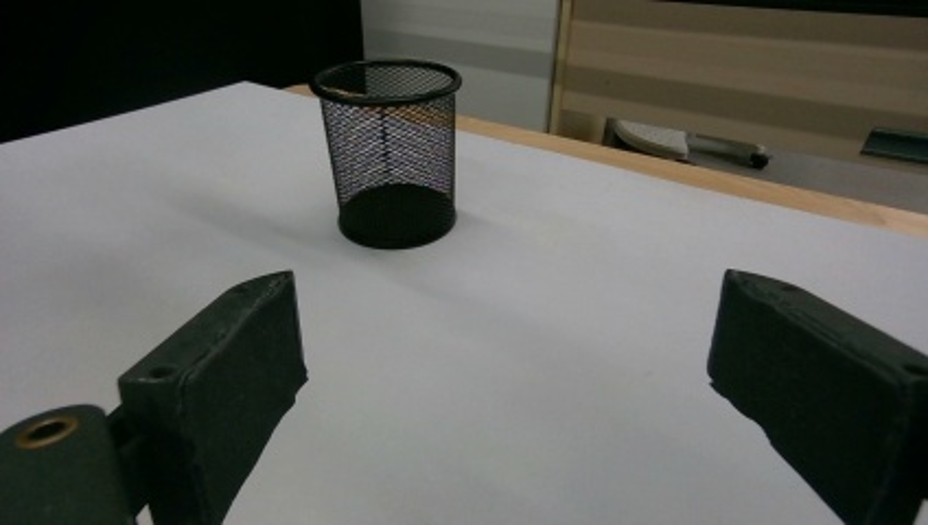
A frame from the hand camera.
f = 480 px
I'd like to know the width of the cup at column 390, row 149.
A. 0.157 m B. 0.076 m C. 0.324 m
B
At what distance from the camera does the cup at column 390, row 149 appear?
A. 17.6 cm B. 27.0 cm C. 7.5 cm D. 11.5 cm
B
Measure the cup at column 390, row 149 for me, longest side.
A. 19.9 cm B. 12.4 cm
B
